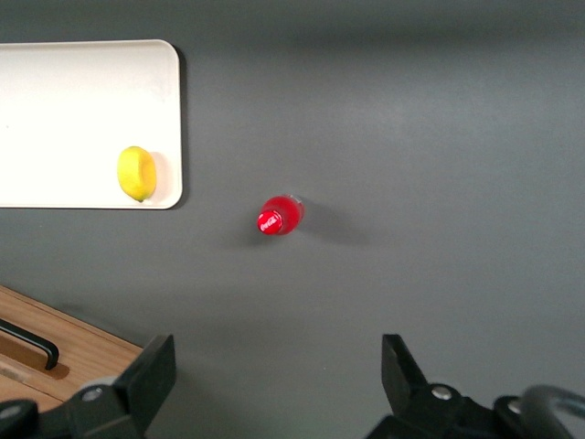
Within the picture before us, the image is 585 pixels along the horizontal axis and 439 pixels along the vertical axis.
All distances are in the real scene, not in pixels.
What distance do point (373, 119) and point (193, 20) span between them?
12.56 inches

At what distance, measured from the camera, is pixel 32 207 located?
591 millimetres

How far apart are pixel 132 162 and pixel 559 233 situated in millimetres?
665

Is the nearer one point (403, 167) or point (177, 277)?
point (403, 167)

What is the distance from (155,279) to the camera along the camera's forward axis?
59.3 centimetres

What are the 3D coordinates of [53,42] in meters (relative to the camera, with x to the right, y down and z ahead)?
(-0.390, -0.285, 0.559)

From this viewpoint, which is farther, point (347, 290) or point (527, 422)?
point (347, 290)

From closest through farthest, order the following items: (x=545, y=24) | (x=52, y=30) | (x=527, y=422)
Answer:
1. (x=527, y=422)
2. (x=545, y=24)
3. (x=52, y=30)

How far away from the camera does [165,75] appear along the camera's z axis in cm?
55.4

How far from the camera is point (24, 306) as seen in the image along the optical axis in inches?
23.18

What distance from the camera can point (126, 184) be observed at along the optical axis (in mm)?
523

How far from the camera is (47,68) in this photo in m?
0.564

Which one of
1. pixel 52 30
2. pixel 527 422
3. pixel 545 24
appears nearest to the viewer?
pixel 527 422

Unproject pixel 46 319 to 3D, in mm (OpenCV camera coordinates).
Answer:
(-418, 166, 582)

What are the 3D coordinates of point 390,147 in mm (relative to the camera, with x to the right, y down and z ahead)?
(146, -112, 547)

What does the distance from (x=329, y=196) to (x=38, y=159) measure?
1.596ft

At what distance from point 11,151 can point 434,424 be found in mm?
733

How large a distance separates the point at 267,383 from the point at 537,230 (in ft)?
1.658

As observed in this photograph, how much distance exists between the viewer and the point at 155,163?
57.0 centimetres

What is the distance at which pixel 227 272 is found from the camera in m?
0.584

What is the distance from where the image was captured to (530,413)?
0.279 feet

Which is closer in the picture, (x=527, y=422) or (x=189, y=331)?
(x=527, y=422)

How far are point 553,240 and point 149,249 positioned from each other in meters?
0.650
